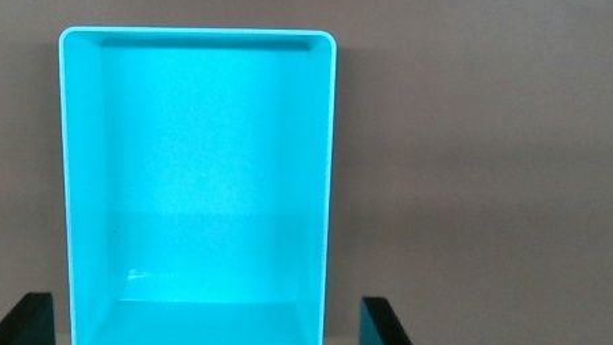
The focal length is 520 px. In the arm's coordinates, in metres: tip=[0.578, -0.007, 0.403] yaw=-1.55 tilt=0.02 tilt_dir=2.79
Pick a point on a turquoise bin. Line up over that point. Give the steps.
Turquoise bin: pixel (198, 128)
Going straight down, the gripper lands at: (235, 122)
Offset right in the image ≈ -0.039 m
Offset up in the image ≈ -0.005 m
Image right, in the arm's axes = (cos(yaw), sin(yaw)) = (cos(-1.55), sin(-1.55)) = (0.021, -1.000)
Image up, in the arm's axes = (-sin(yaw), cos(yaw)) = (1.000, 0.021)
Move = offset right * image right + offset up * image up = -0.039 * (0.021, -1.000) + (-0.005) * (1.000, 0.021) = (-0.006, 0.039) m
New position = tip + move = (0.578, -0.007) + (-0.006, 0.039) = (0.572, 0.032) m
Distance to move = sqrt((-0.006)^2 + 0.039^2) = 0.039 m
Lined up to begin with (within 0.02 m)? 0.039 >= 0.02, so no
